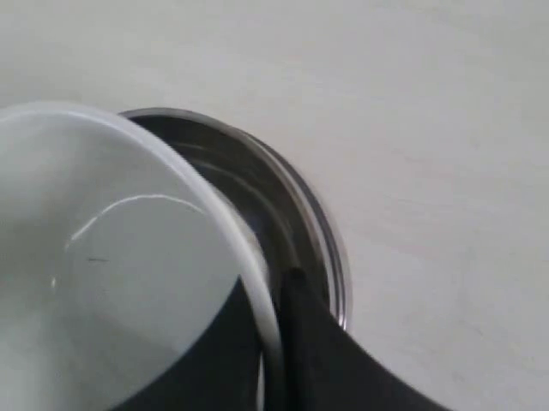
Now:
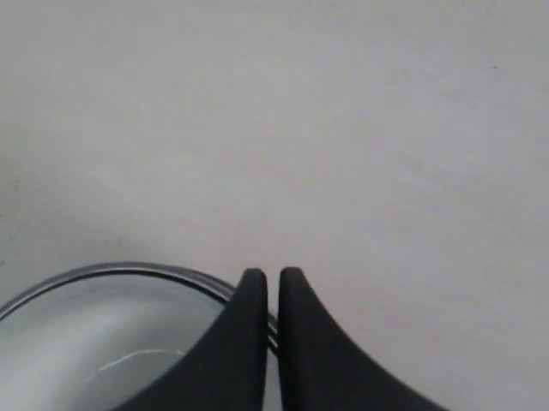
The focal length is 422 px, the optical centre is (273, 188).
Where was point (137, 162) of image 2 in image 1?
[165, 61]
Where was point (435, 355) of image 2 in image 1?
[450, 198]
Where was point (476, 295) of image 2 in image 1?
[493, 137]
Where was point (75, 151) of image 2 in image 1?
[112, 59]
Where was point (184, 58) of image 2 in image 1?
out of view
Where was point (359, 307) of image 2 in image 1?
[376, 164]
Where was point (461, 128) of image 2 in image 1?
out of view
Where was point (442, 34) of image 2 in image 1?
out of view
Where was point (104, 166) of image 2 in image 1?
[137, 69]
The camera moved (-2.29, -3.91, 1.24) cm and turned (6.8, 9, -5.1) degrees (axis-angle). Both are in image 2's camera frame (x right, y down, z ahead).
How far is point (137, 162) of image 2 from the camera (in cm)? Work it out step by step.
Same point in image 1: (165, 61)
Lens distortion: small
Without the rotation = (165, 61) rotated by (-6.8, -9, 5.1) degrees = (105, 97)
Parallax in y = 97 - 162 = -65 px
Pixels from centre = 97 - 188 = -91 px
Depth = (focal length * move down - pixels from centre * move ahead) / parallax = (422 * (-3.91) - (-91) * 1.24) / (-65) = (-1650.02 - (-112.84)) / (-65) = -1537.18 / (-65) = 23.6 cm
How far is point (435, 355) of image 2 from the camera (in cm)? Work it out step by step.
Same point in image 1: (450, 198)
Lens distortion: small
Without the rotation = (450, 198) rotated by (-6.8, -9, 5.1) degrees = (374, 259)
Parallax in y = 259 - 355 = -96 px
Pixels from centre = 259 - 188 = 71 px
Depth = (focal length * move down - pixels from centre * move ahead) / parallax = (422 * (-3.91) - 71 * 1.24) / (-96) = (-1650.02 - 88.04) / (-96) = -1738.06 / (-96) = 18.1 cm
